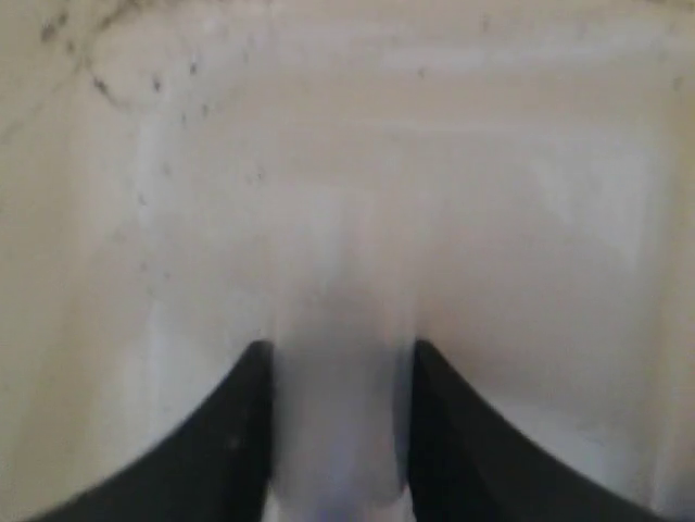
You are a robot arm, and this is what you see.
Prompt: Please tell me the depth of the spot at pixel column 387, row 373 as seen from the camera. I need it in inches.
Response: Approximately 4.4 inches.

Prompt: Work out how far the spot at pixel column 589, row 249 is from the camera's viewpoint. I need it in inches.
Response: Approximately 3.9 inches.

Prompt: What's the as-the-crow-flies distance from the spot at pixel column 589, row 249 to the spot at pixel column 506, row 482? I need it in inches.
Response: Approximately 2.0 inches.

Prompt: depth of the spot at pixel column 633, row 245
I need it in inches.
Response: Approximately 3.9 inches.

